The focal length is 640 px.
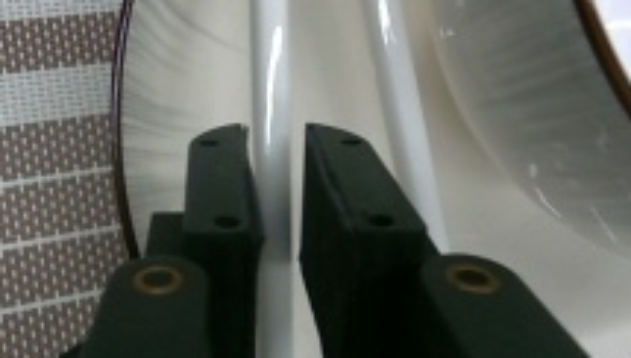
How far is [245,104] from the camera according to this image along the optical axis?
0.455 feet

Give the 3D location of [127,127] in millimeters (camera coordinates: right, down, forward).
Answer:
(-32, -9, 106)

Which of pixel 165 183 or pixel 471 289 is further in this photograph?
pixel 165 183

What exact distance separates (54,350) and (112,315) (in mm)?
75

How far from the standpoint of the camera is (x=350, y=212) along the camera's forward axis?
8.1 cm

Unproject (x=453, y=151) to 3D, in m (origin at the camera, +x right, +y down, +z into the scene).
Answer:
(0.032, -0.007, 0.159)

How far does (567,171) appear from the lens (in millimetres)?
107

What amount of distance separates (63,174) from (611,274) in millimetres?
136

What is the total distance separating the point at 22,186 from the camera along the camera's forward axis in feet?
0.416

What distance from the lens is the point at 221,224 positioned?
0.256 feet

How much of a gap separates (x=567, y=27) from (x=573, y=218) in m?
0.042

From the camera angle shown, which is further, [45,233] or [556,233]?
[556,233]

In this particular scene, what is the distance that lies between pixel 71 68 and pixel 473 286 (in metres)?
0.097

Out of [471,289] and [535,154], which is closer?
[471,289]

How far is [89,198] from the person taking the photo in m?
0.132

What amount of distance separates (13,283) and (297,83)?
0.075 meters

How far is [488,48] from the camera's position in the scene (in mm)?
108

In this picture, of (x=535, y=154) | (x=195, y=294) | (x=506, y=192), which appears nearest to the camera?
(x=195, y=294)

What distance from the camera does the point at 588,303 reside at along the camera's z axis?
170 mm

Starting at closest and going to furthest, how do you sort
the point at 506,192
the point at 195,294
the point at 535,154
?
the point at 195,294 < the point at 535,154 < the point at 506,192

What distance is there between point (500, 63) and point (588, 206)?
0.028m

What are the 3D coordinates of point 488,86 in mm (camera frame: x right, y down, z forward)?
(29, -16, 112)

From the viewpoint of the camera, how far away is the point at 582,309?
16.9cm
